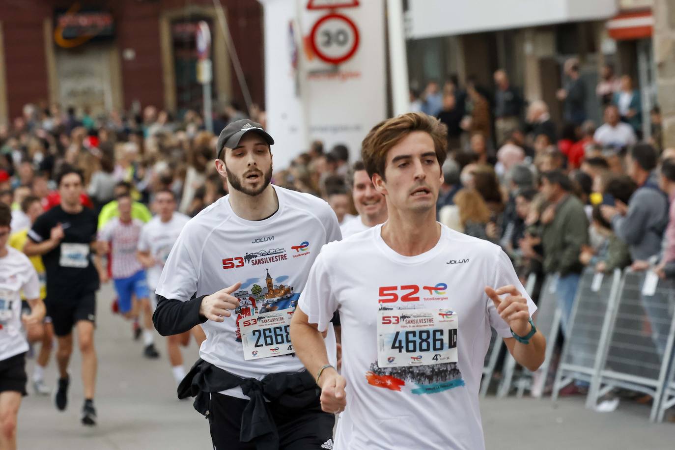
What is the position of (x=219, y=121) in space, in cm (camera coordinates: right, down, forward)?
(-274, -242, 5024)

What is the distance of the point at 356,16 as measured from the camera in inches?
1173

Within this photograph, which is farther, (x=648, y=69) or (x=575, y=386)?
(x=648, y=69)

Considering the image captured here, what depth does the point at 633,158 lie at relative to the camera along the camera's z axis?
17.7 meters

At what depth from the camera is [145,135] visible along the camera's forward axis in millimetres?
50688

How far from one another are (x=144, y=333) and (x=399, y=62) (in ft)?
17.2

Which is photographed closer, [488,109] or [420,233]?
[420,233]

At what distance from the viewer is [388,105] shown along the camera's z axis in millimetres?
30733

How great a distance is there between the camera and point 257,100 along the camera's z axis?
71.7m

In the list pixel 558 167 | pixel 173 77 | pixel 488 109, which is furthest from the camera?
pixel 173 77

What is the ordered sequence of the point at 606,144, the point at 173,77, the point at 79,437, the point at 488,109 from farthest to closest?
the point at 173,77, the point at 488,109, the point at 606,144, the point at 79,437

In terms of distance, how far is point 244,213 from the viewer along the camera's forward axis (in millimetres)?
9494

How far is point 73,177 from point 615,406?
505 centimetres

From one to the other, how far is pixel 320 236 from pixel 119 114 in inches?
1924

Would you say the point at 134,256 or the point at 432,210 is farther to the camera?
the point at 134,256

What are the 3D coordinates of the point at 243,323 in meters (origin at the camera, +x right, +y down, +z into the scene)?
(-0.41, 0.43, 9.33)

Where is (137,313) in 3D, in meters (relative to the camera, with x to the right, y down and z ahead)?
(-2.37, 1.05, 25.57)

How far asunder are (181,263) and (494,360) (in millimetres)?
10352

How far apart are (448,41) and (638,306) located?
3091 cm

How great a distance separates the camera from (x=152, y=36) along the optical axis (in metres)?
73.9

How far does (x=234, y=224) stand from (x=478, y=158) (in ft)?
48.9

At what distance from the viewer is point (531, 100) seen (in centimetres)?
4210

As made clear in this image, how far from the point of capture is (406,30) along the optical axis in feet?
131
